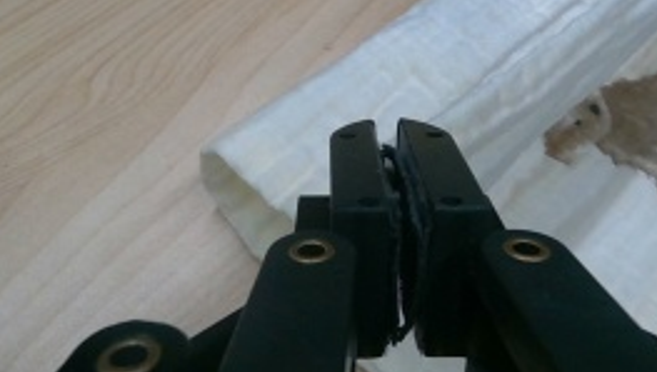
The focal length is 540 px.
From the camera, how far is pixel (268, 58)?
Pixel (268, 58) sits 21.8 centimetres from the camera.

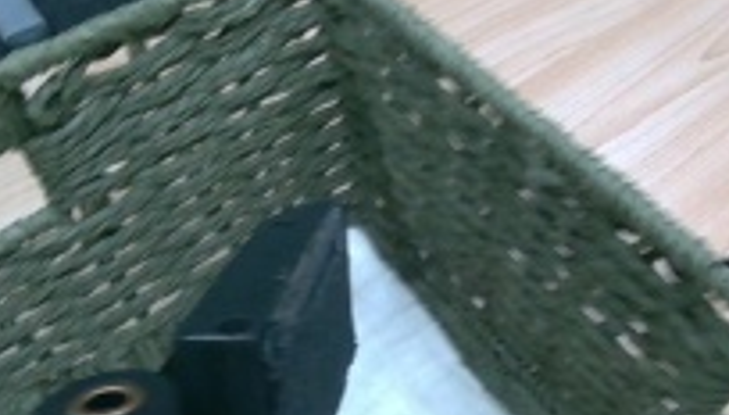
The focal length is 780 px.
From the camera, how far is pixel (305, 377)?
Pixel (305, 377) sits 8.5 centimetres from the camera.

